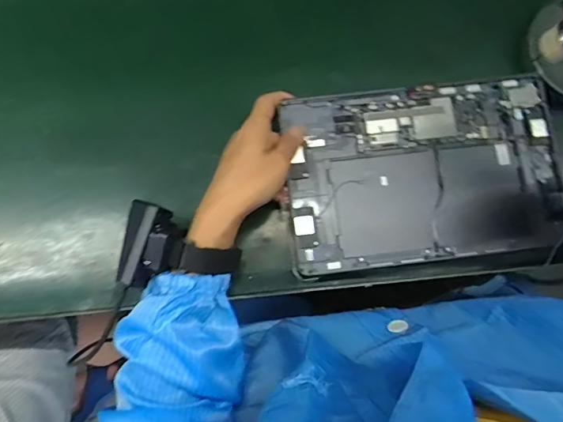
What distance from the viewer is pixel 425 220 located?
0.428 meters

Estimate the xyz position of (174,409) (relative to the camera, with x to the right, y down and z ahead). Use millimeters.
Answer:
(-80, 149, 344)

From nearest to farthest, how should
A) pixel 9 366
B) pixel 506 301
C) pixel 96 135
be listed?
1. pixel 506 301
2. pixel 9 366
3. pixel 96 135

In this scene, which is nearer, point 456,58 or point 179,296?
point 179,296

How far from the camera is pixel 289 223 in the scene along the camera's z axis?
1.389ft

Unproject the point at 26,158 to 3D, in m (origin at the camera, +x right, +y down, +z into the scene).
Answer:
(-0.378, -0.078, 0.675)

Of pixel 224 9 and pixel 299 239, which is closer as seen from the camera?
pixel 299 239

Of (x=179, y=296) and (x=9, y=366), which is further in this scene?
(x=9, y=366)

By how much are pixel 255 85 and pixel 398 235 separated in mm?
266

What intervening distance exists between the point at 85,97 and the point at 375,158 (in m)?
0.444

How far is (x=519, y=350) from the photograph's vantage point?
0.371 metres

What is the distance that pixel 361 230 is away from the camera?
1.397 feet

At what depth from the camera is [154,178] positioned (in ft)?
2.261

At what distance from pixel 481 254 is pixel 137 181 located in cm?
49.1

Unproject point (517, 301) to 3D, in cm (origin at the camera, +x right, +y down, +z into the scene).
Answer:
(20.6, 7.9, 40.8)

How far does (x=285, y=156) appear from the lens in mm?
413

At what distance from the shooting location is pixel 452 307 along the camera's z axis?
1.489ft

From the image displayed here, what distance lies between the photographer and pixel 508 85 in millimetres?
451

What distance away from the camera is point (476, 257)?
424 millimetres

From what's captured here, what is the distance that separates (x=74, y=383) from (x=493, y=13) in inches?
27.14

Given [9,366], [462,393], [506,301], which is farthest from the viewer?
[9,366]

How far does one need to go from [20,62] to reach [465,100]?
1.884 feet

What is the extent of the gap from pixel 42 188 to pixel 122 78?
8.42 inches
